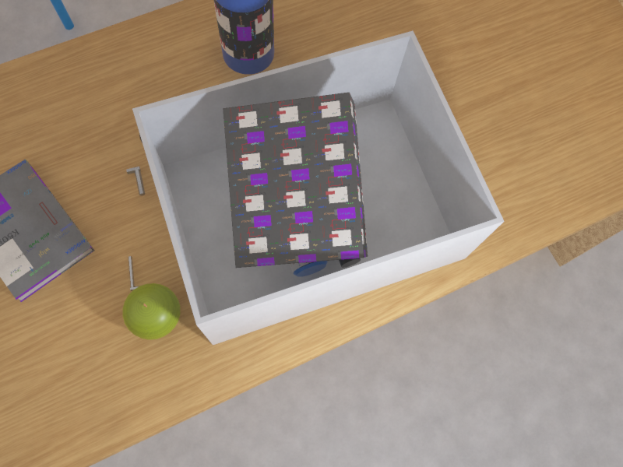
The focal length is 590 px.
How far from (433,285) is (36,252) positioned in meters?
0.59

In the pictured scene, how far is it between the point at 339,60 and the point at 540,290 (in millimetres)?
1042

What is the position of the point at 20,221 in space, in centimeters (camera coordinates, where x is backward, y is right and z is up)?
(-87.9, -43.0, 1.8)

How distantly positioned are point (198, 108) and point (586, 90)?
26.02 inches

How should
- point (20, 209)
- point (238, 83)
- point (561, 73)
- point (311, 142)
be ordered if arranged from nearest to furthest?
point (311, 142) < point (238, 83) < point (20, 209) < point (561, 73)

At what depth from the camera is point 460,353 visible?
153.5cm

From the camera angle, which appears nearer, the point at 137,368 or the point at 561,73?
the point at 137,368

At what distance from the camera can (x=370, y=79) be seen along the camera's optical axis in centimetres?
90.7

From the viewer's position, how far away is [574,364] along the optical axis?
1.54 meters

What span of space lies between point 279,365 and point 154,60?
54.7 cm

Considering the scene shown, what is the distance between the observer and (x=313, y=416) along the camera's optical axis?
57.86 inches

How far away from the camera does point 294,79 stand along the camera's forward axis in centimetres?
83.1

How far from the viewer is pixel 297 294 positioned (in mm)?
729

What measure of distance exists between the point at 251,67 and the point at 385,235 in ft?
1.17

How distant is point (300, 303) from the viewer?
0.79 m

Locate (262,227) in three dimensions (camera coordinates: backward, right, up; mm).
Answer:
(-756, -62, 7)

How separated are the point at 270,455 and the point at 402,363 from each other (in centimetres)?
39.9

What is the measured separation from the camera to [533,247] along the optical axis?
0.92 m

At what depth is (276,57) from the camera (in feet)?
3.31

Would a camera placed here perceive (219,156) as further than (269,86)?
Yes

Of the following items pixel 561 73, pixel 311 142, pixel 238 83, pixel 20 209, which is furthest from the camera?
pixel 561 73

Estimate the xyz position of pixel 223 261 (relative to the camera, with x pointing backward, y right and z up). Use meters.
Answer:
(-0.888, -0.132, -0.041)
